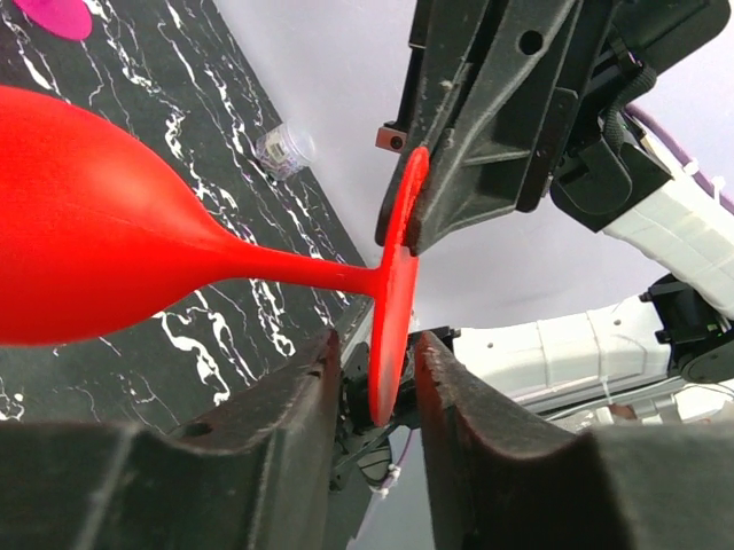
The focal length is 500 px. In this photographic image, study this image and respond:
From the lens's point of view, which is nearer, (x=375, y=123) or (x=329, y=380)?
(x=329, y=380)

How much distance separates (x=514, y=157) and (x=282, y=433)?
0.15m

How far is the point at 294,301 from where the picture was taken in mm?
565

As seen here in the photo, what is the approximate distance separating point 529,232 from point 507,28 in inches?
23.64

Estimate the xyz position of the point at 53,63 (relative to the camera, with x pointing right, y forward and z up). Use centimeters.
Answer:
(-25.1, 40.3, 17.0)

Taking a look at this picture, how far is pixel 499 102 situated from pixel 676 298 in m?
0.37

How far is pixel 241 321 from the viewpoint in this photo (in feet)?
1.56

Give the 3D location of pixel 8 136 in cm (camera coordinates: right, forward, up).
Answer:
(-8.2, 11.5, 3.2)

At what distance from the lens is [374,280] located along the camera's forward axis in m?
0.12

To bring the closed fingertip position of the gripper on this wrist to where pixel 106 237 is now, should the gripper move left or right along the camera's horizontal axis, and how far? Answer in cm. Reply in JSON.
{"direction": "left", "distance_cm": 6.4}

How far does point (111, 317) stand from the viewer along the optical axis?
0.13m

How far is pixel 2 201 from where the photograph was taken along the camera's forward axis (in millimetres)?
112

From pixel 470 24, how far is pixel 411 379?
1.241 feet

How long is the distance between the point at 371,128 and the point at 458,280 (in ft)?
0.89

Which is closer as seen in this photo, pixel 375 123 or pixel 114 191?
pixel 114 191

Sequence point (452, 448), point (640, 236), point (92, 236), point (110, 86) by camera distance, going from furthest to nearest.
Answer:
point (110, 86)
point (640, 236)
point (92, 236)
point (452, 448)

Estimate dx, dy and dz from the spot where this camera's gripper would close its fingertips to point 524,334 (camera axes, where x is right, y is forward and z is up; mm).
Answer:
(152, 330, -39)

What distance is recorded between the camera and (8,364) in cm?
29.2

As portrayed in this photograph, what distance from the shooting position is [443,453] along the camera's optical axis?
3.13 inches

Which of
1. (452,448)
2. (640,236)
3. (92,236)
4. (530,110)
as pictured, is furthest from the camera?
(640,236)

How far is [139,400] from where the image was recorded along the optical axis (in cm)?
35.4

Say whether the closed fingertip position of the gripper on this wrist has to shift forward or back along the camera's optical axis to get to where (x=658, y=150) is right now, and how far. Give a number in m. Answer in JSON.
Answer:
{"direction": "forward", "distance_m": 0.167}

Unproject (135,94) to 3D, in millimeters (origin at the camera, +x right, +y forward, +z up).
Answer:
(-217, 471, 170)

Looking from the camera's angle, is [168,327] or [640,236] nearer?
[640,236]

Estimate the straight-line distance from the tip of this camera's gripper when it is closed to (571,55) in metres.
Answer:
0.13

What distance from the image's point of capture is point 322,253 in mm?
664

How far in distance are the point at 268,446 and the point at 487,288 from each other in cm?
74.9
